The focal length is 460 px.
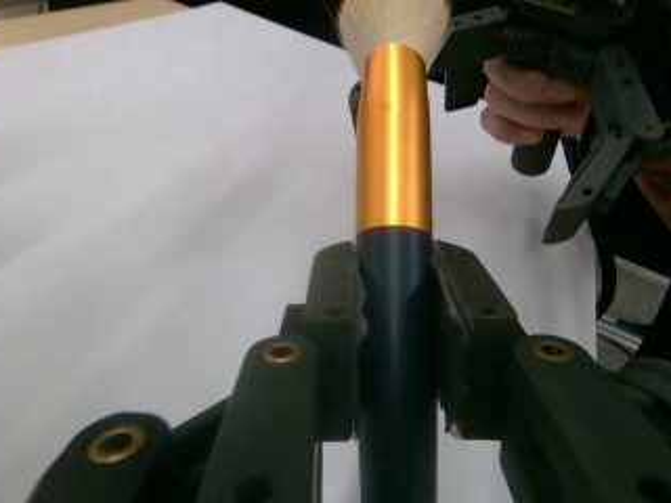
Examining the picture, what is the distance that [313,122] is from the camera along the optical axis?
0.401 meters

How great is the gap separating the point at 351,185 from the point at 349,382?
0.281 meters

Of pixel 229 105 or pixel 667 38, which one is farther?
pixel 229 105

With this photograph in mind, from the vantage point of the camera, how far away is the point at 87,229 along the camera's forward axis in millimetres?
251

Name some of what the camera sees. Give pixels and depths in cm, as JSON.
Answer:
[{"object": "makeup brush", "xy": [397, 315], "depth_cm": 8.1}]

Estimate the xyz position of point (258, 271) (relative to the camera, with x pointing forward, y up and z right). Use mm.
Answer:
(255, -11, -42)

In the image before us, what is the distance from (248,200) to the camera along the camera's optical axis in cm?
30.1

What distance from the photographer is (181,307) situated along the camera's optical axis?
226 mm

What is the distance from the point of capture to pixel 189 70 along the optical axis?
42.7 centimetres

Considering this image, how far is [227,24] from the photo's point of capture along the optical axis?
0.542 metres

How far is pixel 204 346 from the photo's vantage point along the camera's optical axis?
8.36 inches

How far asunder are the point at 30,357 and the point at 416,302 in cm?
18.1

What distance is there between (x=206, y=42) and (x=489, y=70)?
1.210ft

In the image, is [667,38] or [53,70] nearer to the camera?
[667,38]

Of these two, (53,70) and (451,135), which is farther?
(451,135)

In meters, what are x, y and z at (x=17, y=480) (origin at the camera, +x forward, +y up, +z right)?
(0.158, -0.079, -0.108)

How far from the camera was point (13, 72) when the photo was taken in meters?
0.356

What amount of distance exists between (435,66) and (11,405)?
0.218 metres
